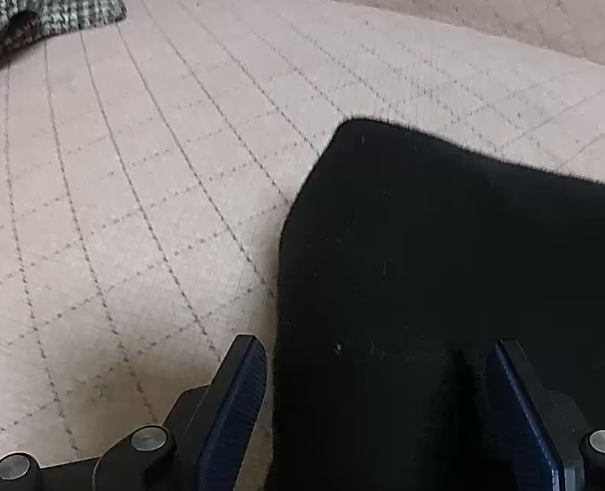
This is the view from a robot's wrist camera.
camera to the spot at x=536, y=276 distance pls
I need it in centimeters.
14.0 cm
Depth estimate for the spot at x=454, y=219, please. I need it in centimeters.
14.6 cm
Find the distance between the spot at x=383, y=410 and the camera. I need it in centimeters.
11.6 cm
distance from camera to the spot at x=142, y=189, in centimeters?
24.2 cm
